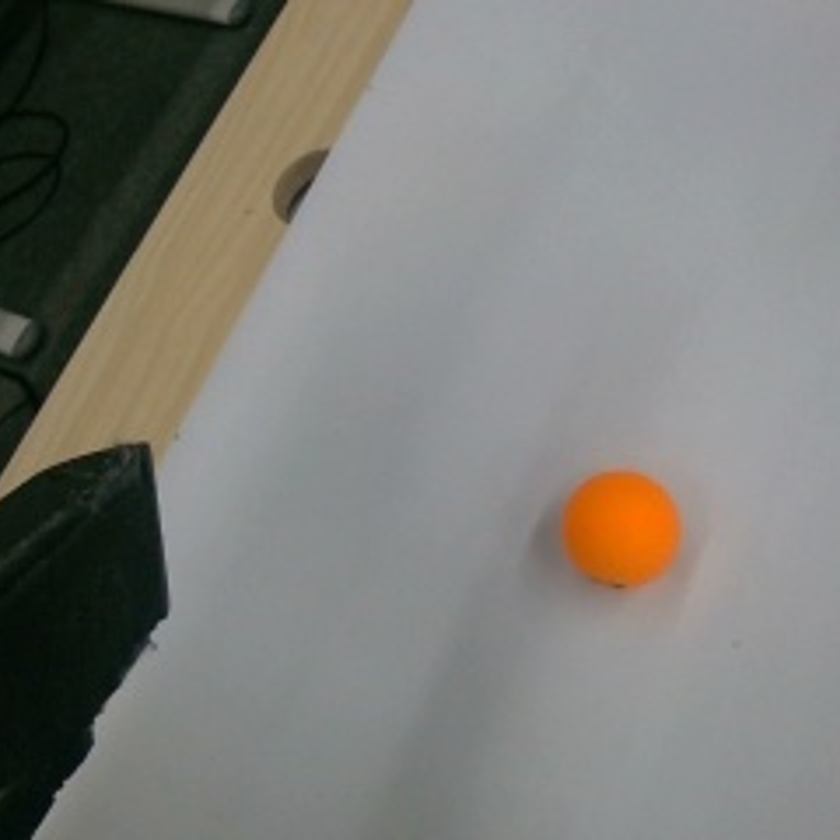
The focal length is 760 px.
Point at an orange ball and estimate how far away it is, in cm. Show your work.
Pixel: (621, 526)
Edge pixels: (565, 530), (677, 530)
Apparent span = 677 − 565 = 112 px
Physical span ≈ 3.7 cm
Depth = focal length × physical span / apparent span = 760 × 3.7 / 112 = 25.1 cm
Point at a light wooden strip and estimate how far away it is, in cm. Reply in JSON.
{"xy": [127, 386], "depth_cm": 38.4}
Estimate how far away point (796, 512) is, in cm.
27.2
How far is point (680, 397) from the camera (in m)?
0.297
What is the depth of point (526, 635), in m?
0.279
